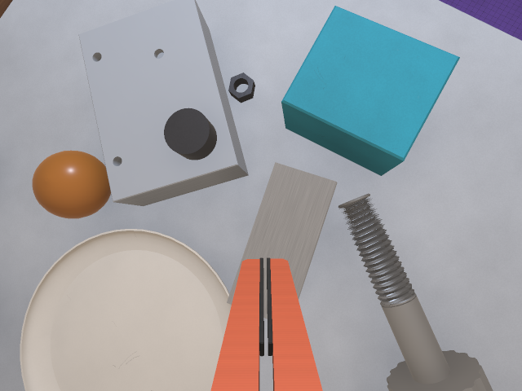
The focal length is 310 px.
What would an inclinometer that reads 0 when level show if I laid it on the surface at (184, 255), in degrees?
22°.
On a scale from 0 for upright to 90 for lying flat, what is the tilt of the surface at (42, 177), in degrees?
80°.
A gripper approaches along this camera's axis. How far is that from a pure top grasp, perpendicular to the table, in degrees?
10°.
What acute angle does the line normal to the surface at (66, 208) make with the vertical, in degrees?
53°.
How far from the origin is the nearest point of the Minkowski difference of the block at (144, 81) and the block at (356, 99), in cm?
3.3 cm.
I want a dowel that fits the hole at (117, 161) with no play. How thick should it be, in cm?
0.6 cm.
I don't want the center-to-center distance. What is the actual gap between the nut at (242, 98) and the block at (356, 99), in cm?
3.1 cm.
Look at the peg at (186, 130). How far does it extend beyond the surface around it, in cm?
1.5 cm.
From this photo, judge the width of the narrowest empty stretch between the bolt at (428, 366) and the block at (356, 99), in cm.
1.8 cm.
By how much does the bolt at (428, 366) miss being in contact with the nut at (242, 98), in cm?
9.6 cm.
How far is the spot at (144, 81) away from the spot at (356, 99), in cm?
12.6 cm.
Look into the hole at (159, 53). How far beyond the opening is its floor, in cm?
0.4 cm.
